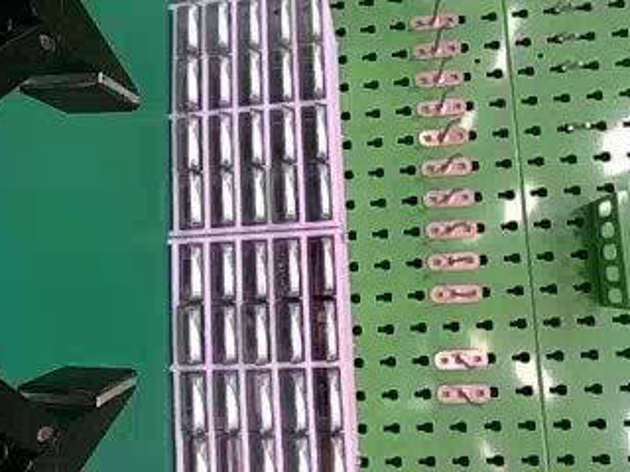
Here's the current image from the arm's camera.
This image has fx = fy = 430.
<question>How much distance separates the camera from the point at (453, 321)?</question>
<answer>roughly 64.7 cm</answer>
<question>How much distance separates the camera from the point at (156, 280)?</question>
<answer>roughly 52.9 cm</answer>
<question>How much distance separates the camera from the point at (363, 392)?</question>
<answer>roughly 65.6 cm</answer>
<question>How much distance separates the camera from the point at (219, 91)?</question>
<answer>roughly 57.5 cm</answer>
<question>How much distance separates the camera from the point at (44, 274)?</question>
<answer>roughly 35.1 cm</answer>
